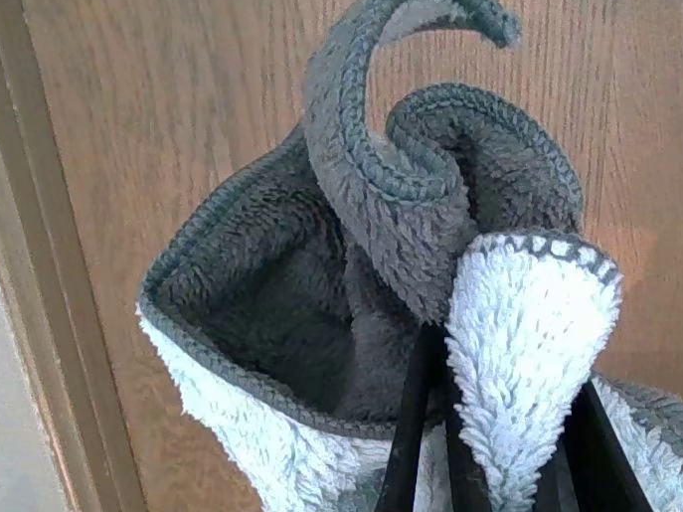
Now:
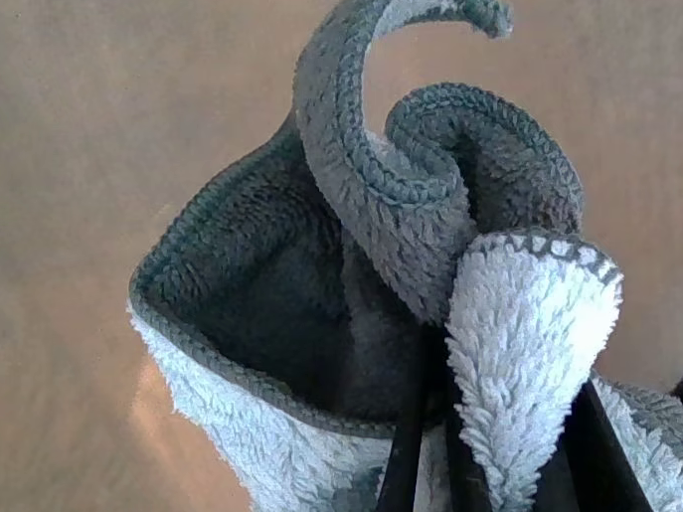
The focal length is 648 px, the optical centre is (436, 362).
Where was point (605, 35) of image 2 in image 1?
out of view
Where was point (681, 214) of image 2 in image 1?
out of view
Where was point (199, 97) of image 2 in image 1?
[438, 45]
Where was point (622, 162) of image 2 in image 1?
out of view
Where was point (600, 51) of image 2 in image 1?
out of view
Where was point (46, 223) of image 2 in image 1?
[280, 123]
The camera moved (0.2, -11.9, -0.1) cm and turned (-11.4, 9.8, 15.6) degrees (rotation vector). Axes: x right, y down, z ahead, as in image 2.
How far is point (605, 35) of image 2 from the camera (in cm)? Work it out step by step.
Match in image 1: out of view, so can't triangulate
Estimated depth ~ 40.3 cm
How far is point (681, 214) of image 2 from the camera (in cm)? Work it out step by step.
Match in image 1: out of view, so can't triangulate
Estimated depth ~ 49.4 cm
